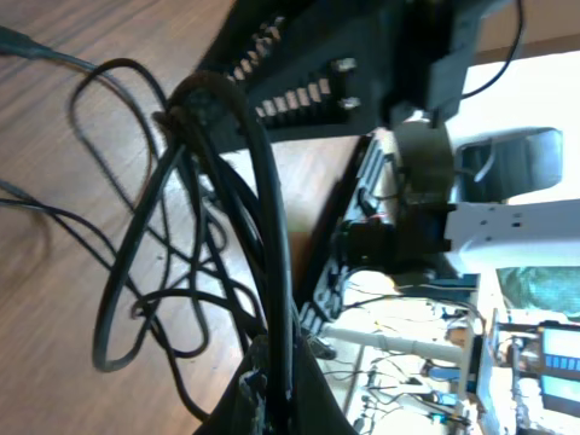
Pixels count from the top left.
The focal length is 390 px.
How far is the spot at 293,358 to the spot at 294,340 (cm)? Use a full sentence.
The estimated distance from the spot at 294,340 to the spot at 293,358 is 1 centimeter.
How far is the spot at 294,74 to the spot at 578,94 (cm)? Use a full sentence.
The estimated distance from the spot at 578,94 to the spot at 294,74 is 271 centimeters.
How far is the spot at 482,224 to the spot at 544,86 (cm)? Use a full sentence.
The estimated distance from the spot at 544,86 to the spot at 482,224 is 238 centimeters.
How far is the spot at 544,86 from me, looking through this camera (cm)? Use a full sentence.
Along the camera's viewing axis, the spot at 544,86 is 225 centimeters out.
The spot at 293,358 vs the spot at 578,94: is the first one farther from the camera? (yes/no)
No
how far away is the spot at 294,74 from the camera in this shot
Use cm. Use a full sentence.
In camera coordinates, the spot at 294,74 has a depth of 14 centimeters.
